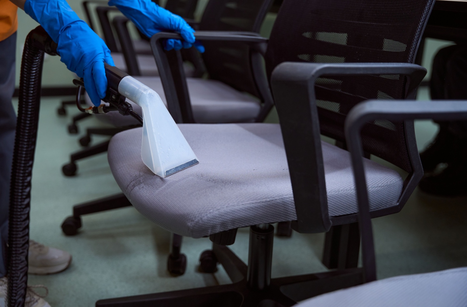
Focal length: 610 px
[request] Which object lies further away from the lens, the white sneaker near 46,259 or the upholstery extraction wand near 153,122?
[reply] the white sneaker
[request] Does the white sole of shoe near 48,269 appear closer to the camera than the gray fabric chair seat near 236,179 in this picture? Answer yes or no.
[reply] no
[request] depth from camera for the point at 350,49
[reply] roughly 127.5 centimeters
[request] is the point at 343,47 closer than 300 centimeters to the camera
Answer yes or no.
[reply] yes
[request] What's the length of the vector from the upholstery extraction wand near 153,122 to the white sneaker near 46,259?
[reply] roughly 72.0 centimeters
